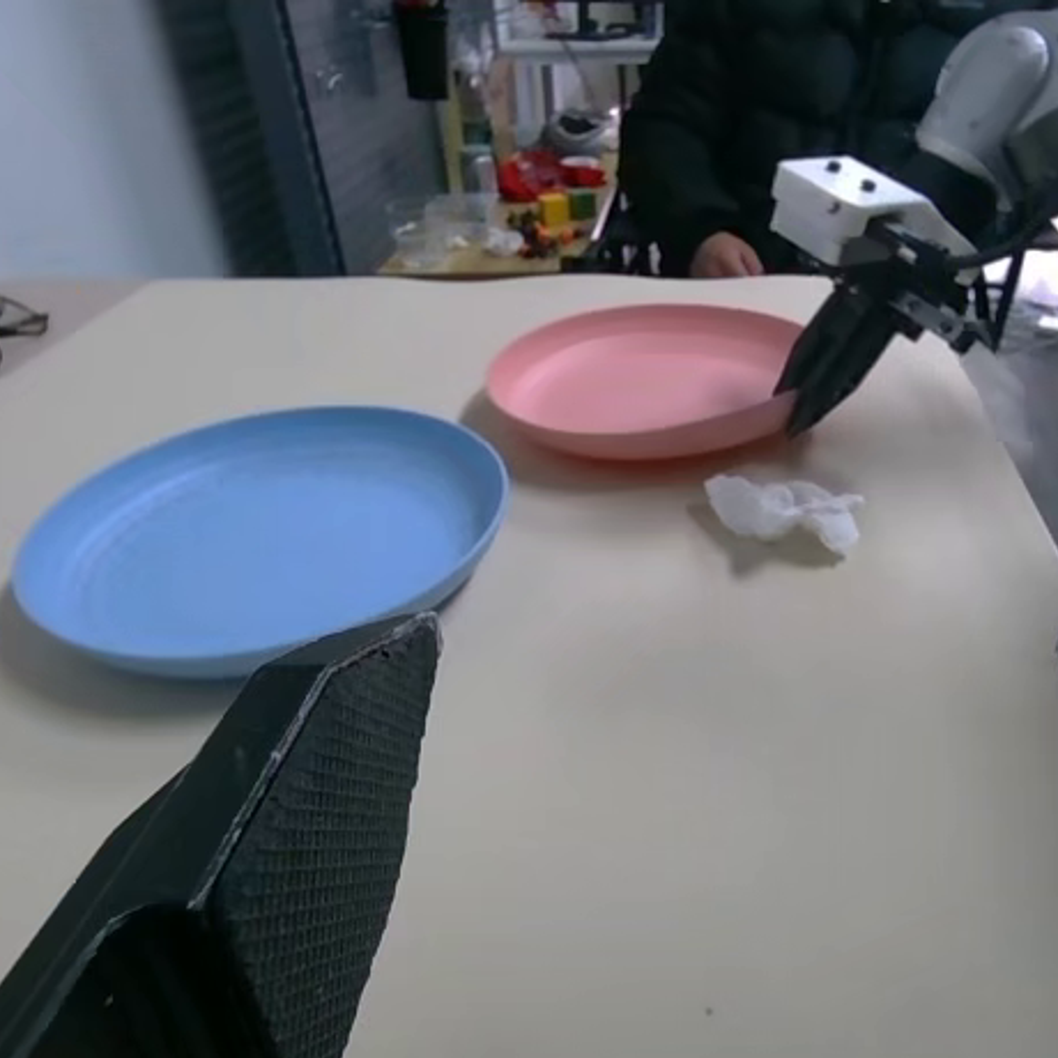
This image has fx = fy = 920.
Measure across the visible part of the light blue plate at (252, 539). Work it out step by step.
Real size ~ 18.0 cm
Edge pixels: (33, 619), (494, 452)
Size in the image = sqrt((494 - 33)**2 + (619 - 452)**2) = 490 px
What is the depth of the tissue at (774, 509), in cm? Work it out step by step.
Real size ~ 6.4 cm
Edge pixels: (709, 496), (855, 525)
Size in the image = sqrt((855 - 709)**2 + (525 - 496)**2) = 149 px
Distance = focal length * real size / size in the image = 920 * 6.4 / 149 = 39.5 cm
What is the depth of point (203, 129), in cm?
109.4
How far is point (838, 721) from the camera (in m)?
0.29
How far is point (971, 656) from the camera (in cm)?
31.9
